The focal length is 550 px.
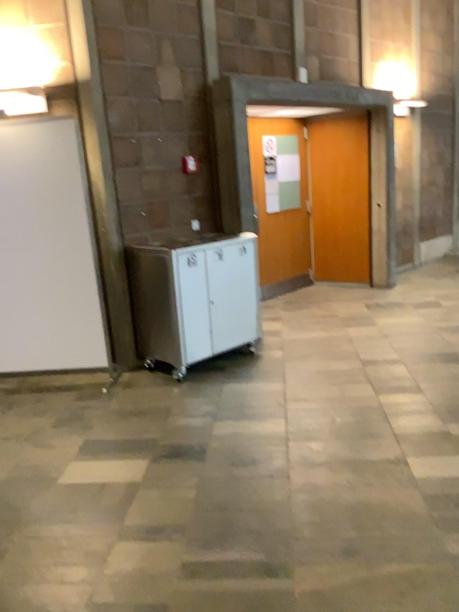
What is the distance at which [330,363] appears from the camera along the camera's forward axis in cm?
433

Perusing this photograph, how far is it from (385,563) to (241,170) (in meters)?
3.49

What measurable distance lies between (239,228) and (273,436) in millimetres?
2256

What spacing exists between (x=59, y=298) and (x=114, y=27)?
2032 mm

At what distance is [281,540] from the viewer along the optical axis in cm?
230

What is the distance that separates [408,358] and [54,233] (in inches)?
112

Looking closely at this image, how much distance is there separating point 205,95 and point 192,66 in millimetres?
247

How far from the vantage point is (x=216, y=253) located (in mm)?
4221

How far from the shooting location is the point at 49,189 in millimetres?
3919

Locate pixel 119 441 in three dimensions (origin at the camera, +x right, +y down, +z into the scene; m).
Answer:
(-0.66, 0.81, 3.30)

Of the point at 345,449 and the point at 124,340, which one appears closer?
the point at 345,449

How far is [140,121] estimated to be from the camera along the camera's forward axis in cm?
431

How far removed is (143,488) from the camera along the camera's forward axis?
9.10 feet

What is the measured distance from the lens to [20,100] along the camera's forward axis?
3.85 m

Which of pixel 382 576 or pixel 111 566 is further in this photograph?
pixel 111 566

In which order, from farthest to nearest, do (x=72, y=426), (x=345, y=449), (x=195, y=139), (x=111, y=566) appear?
(x=195, y=139) > (x=72, y=426) > (x=345, y=449) > (x=111, y=566)

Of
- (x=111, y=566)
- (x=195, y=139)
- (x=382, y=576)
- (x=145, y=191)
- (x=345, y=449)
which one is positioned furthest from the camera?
(x=195, y=139)

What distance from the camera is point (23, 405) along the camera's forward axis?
396cm

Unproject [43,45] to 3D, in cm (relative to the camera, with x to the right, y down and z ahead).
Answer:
(-132, -185, 394)

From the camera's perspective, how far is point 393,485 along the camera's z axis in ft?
8.62

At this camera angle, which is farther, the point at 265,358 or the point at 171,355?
the point at 265,358

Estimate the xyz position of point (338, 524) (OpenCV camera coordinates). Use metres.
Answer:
(0.47, 0.94, 2.37)

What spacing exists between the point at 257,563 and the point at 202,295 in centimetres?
231
